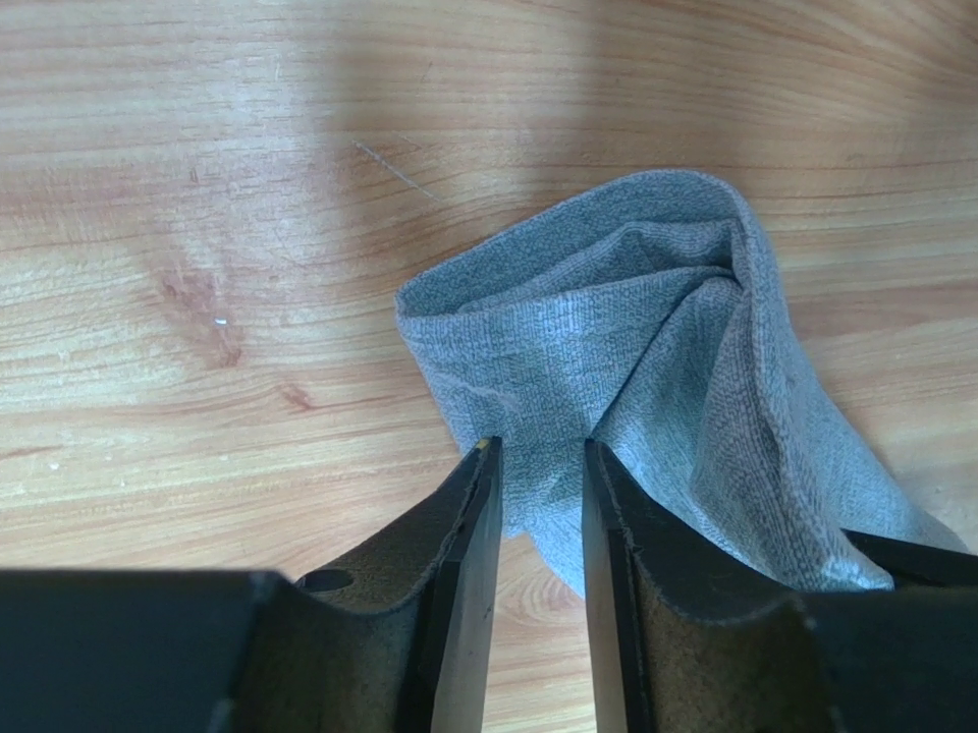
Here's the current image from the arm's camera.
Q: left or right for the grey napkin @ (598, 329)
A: Right, as far as I can tell.
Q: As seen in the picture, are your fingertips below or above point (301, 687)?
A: The fingertips appear above point (301, 687) in the picture.
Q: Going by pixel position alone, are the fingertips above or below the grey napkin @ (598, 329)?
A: The fingertips appear below the grey napkin @ (598, 329) in the picture.
